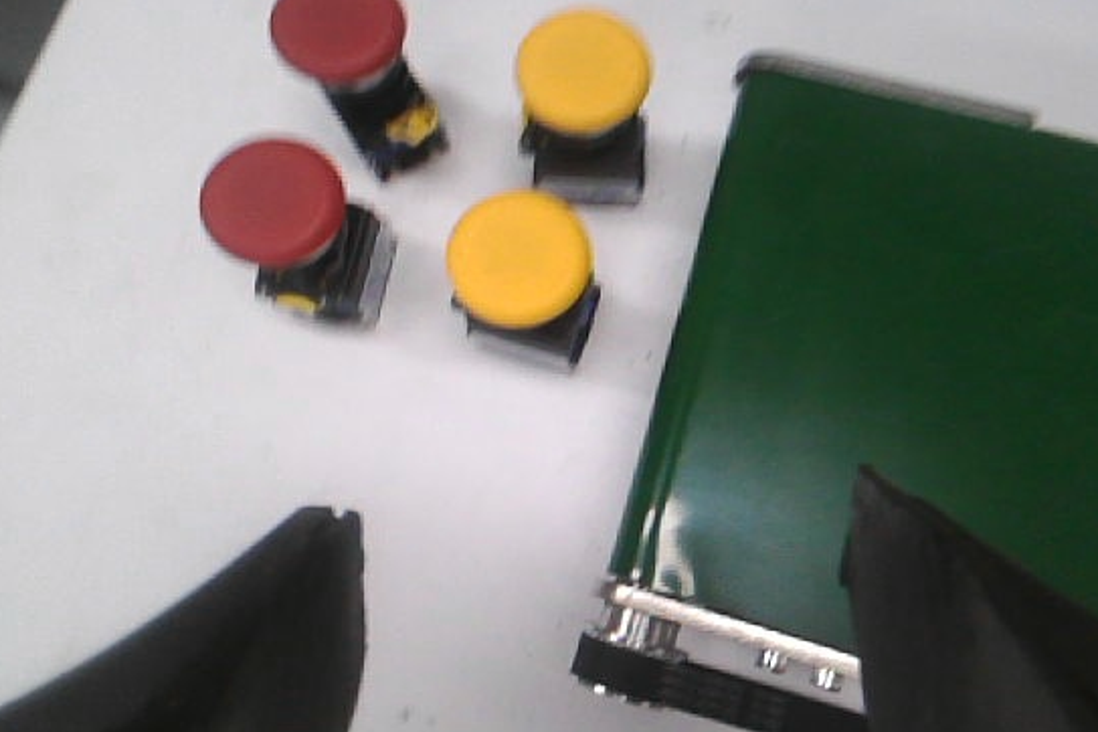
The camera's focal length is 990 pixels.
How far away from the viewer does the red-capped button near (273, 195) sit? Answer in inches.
About 10.5 in.
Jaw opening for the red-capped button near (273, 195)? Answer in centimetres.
About 3.7 cm across.
